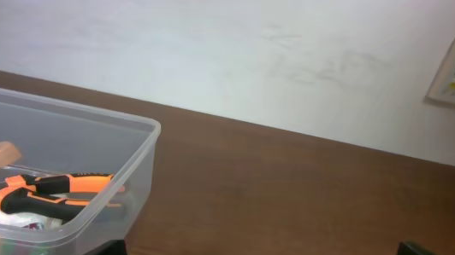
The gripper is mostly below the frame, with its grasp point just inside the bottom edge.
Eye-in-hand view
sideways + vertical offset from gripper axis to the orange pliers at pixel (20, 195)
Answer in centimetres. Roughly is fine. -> The gripper should go 21 cm to the left and 6 cm down.
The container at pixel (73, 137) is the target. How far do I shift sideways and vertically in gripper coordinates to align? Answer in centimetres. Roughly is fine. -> The alignment correction needed for the container at pixel (73, 137) in the gripper frame is 22 cm to the left and 5 cm down.
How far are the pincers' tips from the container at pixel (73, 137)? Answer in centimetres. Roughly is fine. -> It measures 33 cm.
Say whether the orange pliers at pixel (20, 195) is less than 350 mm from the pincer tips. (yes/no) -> yes
